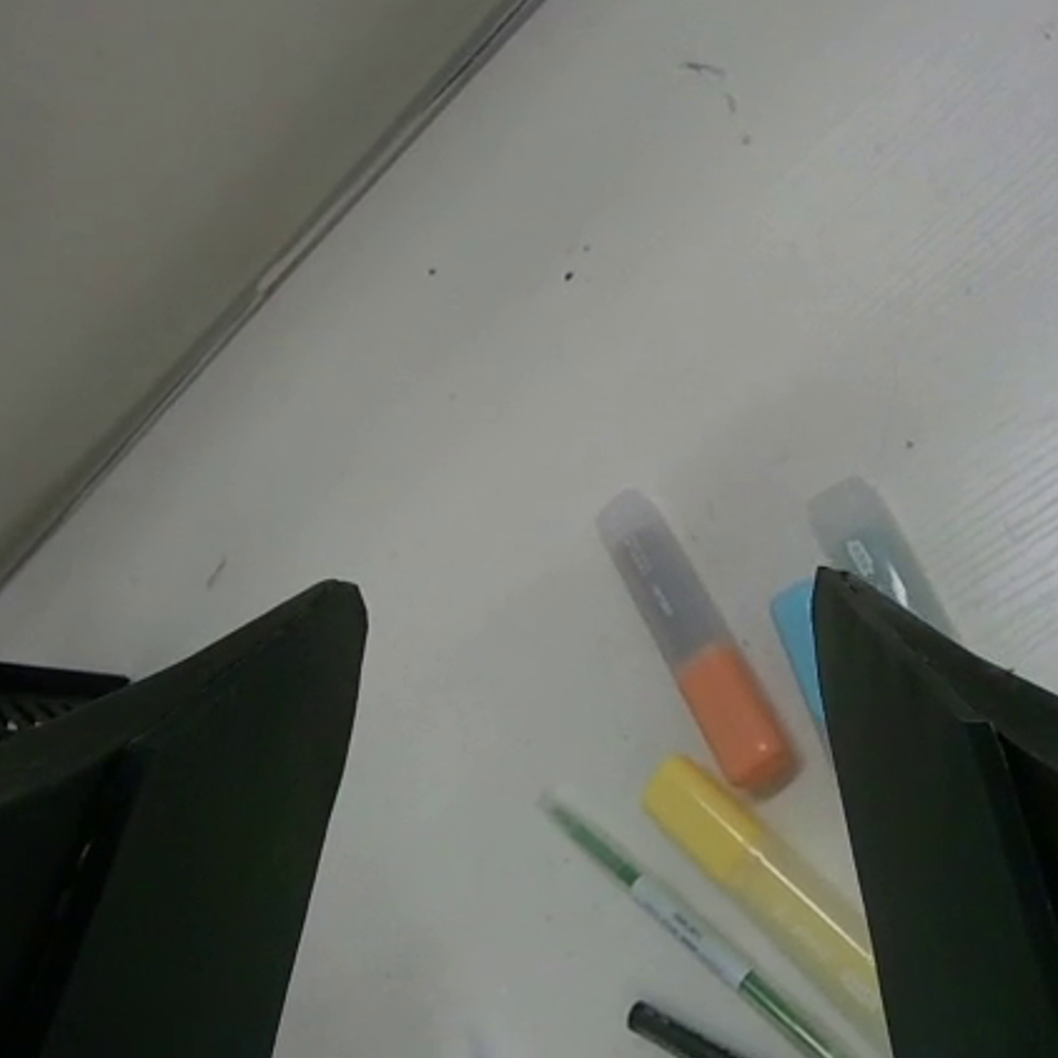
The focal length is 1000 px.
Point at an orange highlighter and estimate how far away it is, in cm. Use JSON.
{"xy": [735, 718], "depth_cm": 31.7}
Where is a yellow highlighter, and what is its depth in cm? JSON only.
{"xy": [753, 863], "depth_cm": 30.2}
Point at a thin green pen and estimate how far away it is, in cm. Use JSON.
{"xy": [663, 906], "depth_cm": 33.2}
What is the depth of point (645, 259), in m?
0.417
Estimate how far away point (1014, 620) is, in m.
0.292
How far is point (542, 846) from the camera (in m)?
0.367
